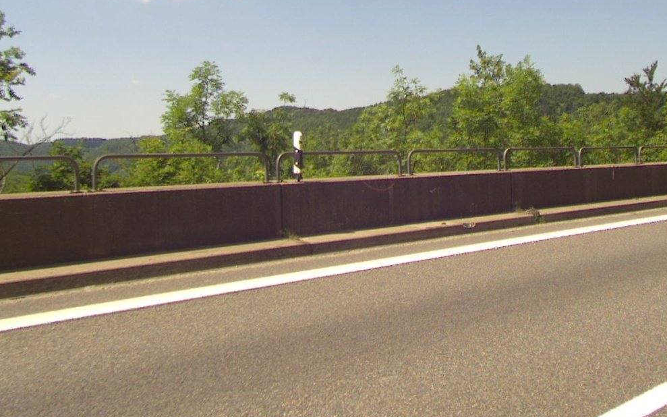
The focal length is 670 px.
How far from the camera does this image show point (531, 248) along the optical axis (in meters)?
8.90

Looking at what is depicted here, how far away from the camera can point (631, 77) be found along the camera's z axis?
45521 millimetres

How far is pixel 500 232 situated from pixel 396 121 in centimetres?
1195

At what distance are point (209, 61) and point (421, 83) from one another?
689cm

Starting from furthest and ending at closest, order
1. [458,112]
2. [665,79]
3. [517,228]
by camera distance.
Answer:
[665,79] > [458,112] > [517,228]

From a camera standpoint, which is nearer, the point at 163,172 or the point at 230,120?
the point at 163,172

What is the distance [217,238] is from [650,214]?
8426mm

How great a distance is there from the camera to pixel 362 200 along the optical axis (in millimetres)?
9824

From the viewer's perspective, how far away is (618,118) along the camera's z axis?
40739 millimetres

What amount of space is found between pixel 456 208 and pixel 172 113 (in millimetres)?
8742

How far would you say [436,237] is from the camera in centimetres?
973

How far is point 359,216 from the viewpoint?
9823 mm

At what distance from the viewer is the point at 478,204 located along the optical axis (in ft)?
37.5

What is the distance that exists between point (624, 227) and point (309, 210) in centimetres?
538

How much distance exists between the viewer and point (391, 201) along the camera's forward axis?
33.4 ft

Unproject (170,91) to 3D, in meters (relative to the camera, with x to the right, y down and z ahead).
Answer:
(-4.27, -2.96, 17.48)

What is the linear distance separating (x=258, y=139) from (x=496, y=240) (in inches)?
452

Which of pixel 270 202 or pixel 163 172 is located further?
pixel 163 172

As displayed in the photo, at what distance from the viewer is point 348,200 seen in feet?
31.7

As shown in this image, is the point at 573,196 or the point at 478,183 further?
the point at 573,196

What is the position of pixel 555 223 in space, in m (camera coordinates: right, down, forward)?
(3.73, 0.23, 11.22)

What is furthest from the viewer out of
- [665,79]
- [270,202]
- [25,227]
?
[665,79]

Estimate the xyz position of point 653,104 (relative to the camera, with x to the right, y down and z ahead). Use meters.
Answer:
(21.57, -6.68, 44.25)
